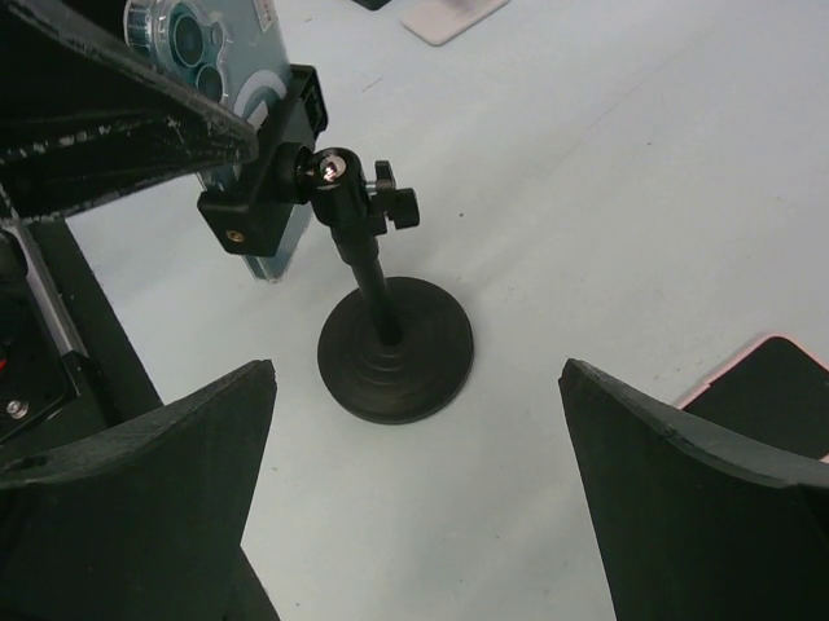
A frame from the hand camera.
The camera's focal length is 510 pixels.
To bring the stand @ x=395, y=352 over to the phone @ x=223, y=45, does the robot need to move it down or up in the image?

up

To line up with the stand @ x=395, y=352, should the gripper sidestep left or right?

left

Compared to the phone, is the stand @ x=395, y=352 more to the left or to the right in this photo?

right

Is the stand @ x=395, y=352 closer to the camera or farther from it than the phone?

farther

